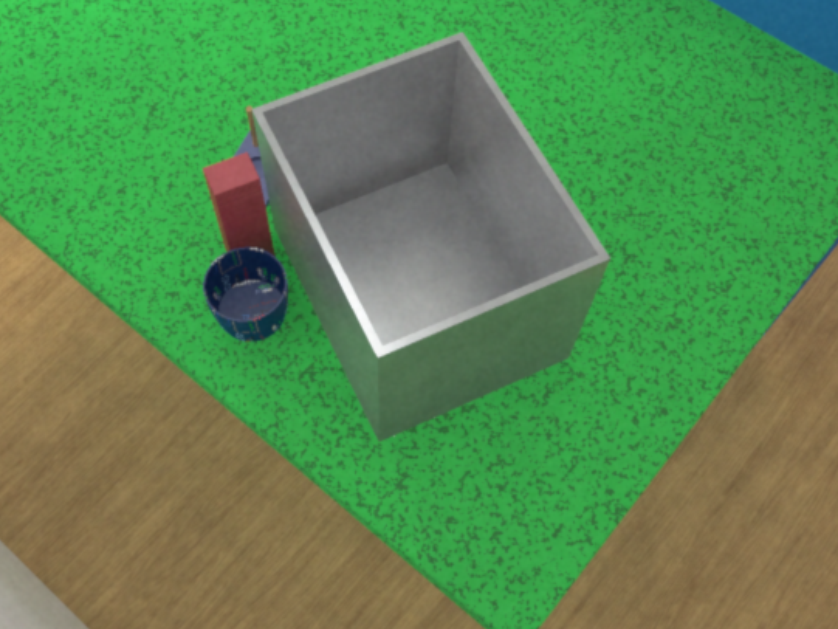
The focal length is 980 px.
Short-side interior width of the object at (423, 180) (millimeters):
200
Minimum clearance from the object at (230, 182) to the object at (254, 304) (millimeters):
8
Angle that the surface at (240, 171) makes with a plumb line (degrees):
90
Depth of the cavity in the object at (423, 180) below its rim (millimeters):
197
